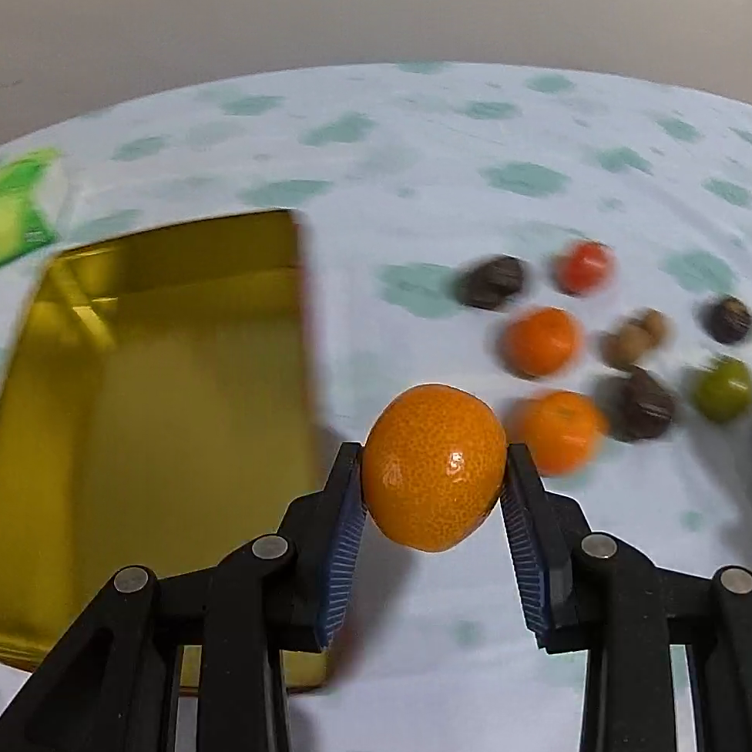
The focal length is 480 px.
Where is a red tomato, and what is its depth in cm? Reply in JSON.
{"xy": [585, 262], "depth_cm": 27.7}
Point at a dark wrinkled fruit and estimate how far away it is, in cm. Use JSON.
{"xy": [496, 280], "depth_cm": 25.7}
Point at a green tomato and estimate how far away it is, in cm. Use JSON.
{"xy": [723, 394], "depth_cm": 22.3}
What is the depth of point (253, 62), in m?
0.844
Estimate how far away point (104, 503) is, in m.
0.188
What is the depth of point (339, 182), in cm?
34.8
